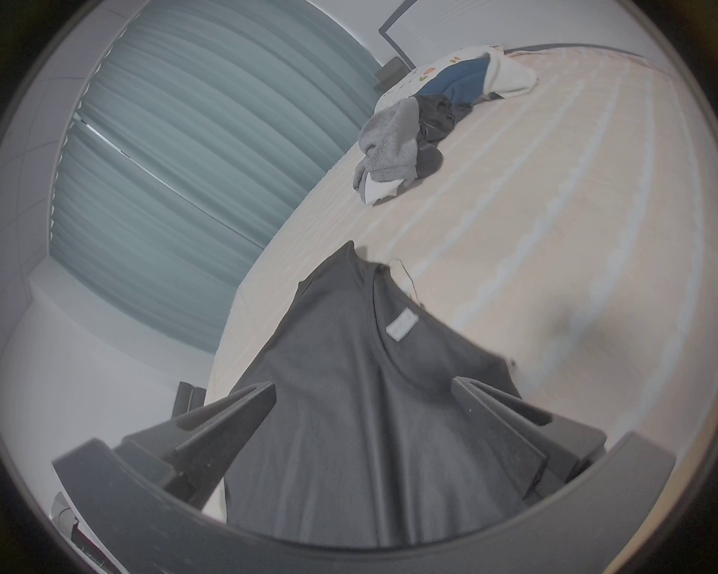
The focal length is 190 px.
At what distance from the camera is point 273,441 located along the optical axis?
0.779ft

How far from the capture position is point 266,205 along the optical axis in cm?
131.7

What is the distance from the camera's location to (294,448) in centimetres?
20.3

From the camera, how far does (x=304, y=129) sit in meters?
1.092

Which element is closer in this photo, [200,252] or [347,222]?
[347,222]

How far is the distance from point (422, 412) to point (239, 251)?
1719 mm

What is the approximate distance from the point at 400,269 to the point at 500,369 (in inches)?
6.17

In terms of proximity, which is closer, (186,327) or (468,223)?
(468,223)

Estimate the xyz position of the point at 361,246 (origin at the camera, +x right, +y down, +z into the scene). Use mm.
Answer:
(5, -70, 330)

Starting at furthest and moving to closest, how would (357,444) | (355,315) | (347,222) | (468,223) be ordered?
(347,222) → (355,315) → (468,223) → (357,444)

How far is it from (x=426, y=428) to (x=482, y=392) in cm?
9.0

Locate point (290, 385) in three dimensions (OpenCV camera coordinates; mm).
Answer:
(-106, 154, 272)

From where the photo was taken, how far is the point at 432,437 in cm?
12.1

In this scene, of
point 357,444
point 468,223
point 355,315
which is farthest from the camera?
point 355,315

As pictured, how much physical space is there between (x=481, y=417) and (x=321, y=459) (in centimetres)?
20.0

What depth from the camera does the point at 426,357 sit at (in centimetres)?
16.0

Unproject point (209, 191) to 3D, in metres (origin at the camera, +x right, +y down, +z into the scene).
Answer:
(-1.102, -0.704, 1.113)

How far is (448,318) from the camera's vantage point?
16.7 cm

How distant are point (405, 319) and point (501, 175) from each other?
0.216 meters

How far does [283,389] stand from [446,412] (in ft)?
0.845

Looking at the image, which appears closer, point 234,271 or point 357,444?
point 357,444

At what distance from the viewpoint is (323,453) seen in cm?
17.4

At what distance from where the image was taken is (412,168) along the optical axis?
27.7cm
